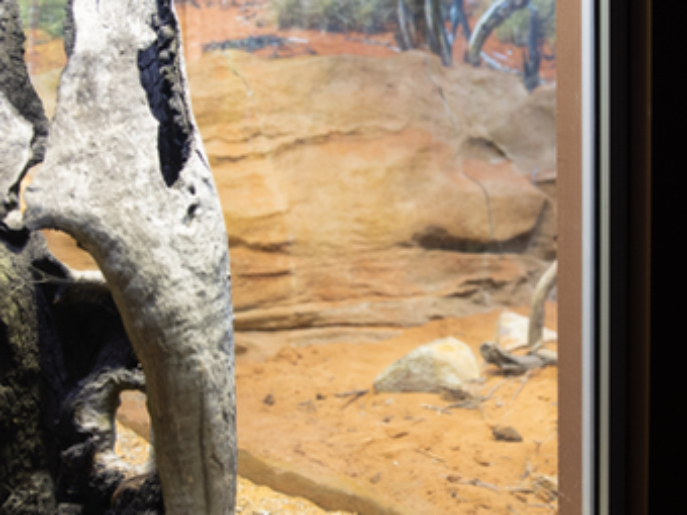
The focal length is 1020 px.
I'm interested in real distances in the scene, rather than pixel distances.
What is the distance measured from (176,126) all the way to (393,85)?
1.85 m

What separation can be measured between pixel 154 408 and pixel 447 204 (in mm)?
2408

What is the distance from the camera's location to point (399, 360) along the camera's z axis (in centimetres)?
369

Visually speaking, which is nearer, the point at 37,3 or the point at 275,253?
the point at 37,3

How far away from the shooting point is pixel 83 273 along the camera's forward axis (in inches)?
77.5

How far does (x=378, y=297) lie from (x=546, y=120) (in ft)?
2.96

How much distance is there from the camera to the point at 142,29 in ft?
5.88

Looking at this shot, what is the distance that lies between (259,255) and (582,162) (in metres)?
2.16

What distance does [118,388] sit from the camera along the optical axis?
195cm

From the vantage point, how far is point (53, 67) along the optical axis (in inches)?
78.5

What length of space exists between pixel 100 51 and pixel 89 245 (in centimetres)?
33

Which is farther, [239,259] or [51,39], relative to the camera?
[239,259]

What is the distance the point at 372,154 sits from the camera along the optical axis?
379 centimetres

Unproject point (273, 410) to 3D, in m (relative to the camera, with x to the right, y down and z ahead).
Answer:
(-0.21, 0.48, 3.29)

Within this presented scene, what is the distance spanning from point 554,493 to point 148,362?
85cm

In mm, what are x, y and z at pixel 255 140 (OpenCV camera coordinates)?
(-273, -382, 3392)

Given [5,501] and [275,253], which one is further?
[275,253]

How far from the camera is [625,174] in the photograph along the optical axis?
1.41 metres

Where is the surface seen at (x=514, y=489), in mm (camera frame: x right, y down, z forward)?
(446, 600, 2617)

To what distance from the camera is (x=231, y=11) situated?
3.03 metres

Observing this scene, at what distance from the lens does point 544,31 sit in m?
3.20
